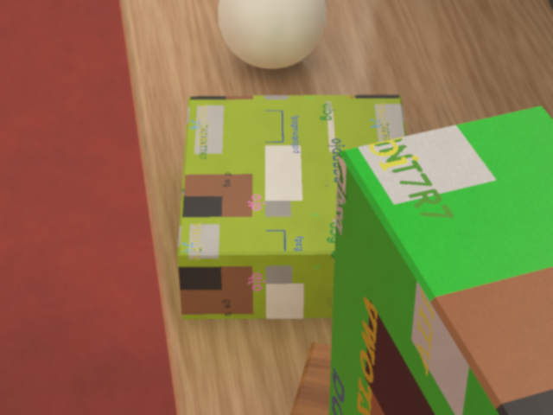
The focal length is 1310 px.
Operator: Is the box near [268, 200] further away from the camera than the surface at [456, 215]? Answer in JSON.
Robot: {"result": true}
Operator: Is the surface at [310, 306] further away from the camera than the surface at [181, 105]? Answer in JSON.
Robot: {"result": false}
Operator: Is the surface at [401, 147] further away from the camera than the surface at [499, 387]? Answer in JSON.
Robot: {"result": true}
Operator: Is the surface at [186, 320] further away from the camera than the surface at [460, 190]? Answer in JSON.
Robot: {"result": true}
